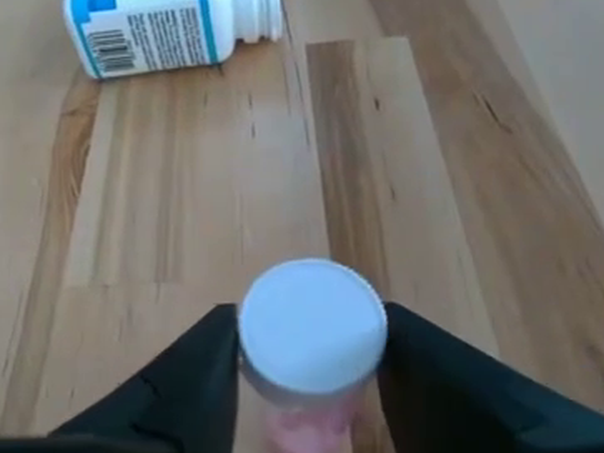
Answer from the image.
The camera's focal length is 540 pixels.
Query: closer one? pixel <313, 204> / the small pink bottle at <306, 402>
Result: It looks like the small pink bottle at <306, 402> is nearer.
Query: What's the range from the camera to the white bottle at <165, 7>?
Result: The camera is 0.196 m from the white bottle at <165, 7>.
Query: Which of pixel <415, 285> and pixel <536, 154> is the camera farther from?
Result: I'd go with pixel <536, 154>.
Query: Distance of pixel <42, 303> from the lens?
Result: The depth is 0.165 m.
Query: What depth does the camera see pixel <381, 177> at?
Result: Its depth is about 0.192 m.
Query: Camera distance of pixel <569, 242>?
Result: It's roughly 0.176 m from the lens.
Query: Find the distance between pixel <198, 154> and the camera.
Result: 0.200 m.
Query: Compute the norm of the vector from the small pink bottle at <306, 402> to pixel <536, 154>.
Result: Best guess: 0.147 m.
